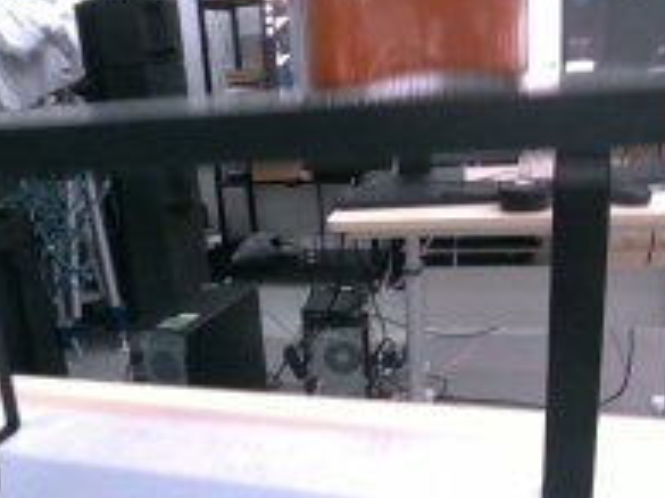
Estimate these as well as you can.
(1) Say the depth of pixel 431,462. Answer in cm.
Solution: I'd say 43.4 cm.
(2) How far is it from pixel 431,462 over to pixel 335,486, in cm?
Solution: I'd say 6.1 cm.
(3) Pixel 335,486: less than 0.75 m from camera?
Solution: yes
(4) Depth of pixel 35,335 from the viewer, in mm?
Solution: Close to 2071 mm.
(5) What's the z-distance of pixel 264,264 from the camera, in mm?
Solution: 3143 mm or so.
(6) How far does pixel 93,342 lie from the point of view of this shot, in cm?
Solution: 249.0 cm or so.
